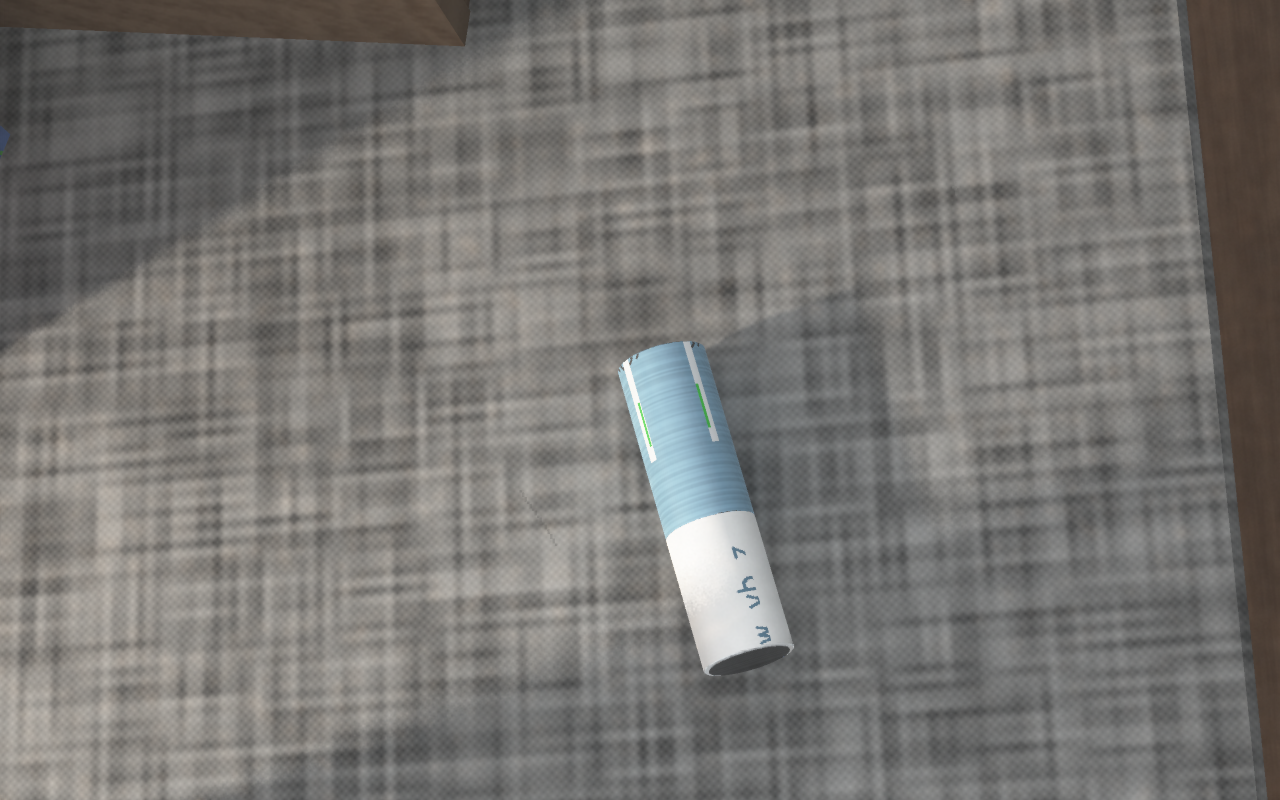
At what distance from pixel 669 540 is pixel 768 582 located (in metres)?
0.02

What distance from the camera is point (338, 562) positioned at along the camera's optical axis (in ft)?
1.81

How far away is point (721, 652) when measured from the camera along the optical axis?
0.51 meters

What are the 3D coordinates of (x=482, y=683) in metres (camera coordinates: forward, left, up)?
(0.540, 0.032, -0.057)

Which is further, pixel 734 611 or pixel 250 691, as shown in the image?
pixel 250 691

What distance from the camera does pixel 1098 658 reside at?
0.52 m

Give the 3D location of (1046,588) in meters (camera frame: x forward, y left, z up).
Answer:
(0.523, -0.079, -0.037)

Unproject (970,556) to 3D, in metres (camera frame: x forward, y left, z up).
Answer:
(0.527, -0.065, -0.031)

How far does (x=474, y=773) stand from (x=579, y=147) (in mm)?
134

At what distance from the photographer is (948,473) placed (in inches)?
20.98

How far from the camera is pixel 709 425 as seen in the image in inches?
20.81

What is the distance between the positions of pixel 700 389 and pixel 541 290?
0.05 m

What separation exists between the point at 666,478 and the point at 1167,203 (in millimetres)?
116

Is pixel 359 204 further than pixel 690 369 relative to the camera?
Yes

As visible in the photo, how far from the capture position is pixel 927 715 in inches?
20.49

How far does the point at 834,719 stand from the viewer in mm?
524

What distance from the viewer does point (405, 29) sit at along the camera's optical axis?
575mm

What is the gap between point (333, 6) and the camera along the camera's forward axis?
0.57 meters

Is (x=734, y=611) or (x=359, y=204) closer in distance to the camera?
(x=734, y=611)

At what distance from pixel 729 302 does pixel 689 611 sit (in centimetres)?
6.9
